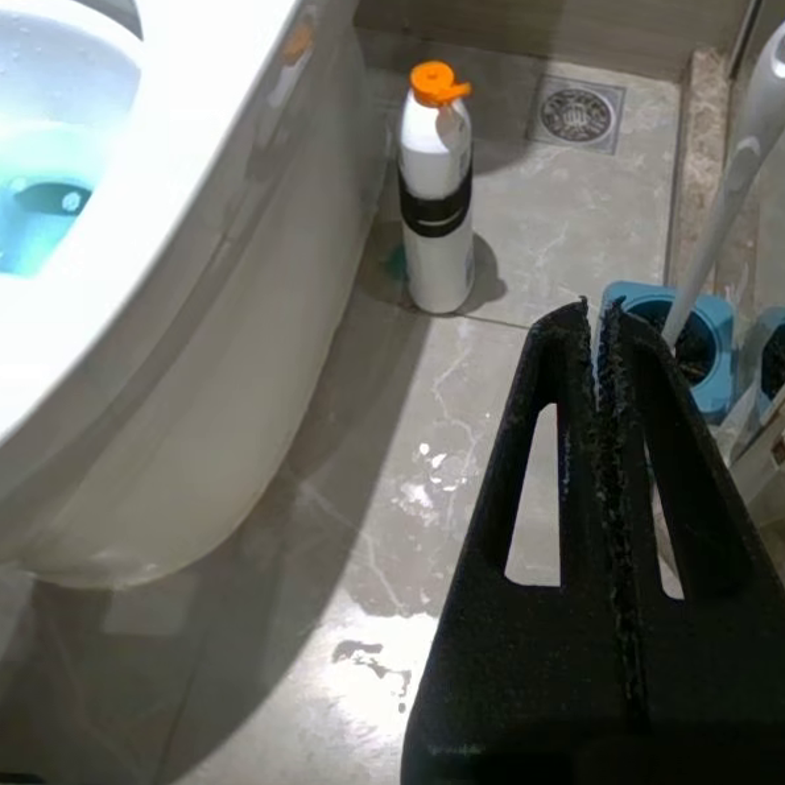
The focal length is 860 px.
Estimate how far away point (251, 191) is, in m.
0.467
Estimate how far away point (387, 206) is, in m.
0.879
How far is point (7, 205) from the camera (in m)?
0.607
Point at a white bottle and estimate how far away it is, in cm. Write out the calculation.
Position in the image: (436, 199)
Edges: (400, 187), (473, 186)
Apparent size = √((473 − 400)² + (187 − 186)²) = 73 px
True size ≈ 5.8 cm
Depth = focal length × true size / apparent size = 860 × 5.8 / 73 = 68.3 cm
